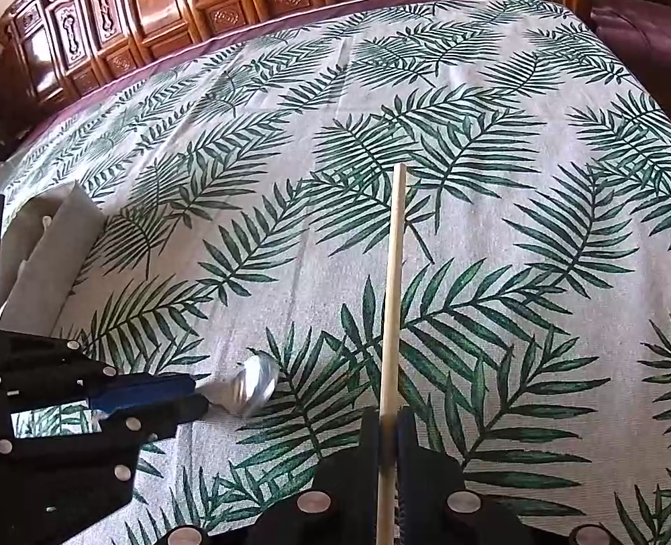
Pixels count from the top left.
Using depth, how far is pixel 70,375 from pixel 583,223, in centimeters? -> approx. 28.6 cm
how far away is pixel 608,384 from pixel 582,311
(in centimeters) -> approx. 4.1 cm
So how far is pixel 157,495 from pixel 231,5, in centimeters? -> approx. 138.1 cm
Checking: how far is pixel 70,375 from my camera right now, in centimeters? -> approx. 16.6 cm
how far away is pixel 608,384 from the camera in this shot
(in centimeters) -> approx. 15.2 cm
